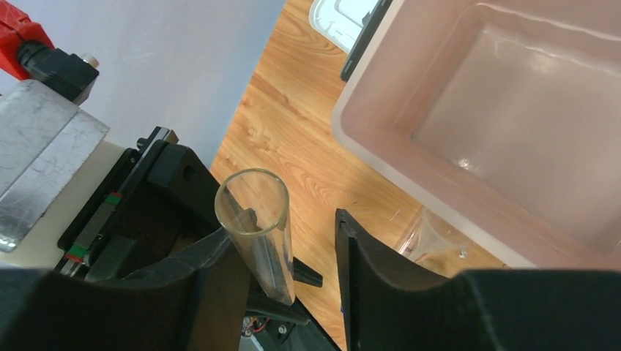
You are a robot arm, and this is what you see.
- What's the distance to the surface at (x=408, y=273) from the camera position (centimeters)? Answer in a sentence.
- It's about 7.3 cm away.
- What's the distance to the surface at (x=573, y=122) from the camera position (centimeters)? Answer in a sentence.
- It's about 31.4 cm away.
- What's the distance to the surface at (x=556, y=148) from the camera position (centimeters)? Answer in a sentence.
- It's about 32.2 cm away.
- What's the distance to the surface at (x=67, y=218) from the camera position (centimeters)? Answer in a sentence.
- It's about 13.2 cm away.
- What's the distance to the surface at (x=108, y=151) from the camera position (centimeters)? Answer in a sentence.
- It's about 14.1 cm away.
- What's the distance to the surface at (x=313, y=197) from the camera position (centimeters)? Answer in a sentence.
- It's about 51.0 cm away.
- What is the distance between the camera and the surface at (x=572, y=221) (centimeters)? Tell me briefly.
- 30.9 cm from the camera.
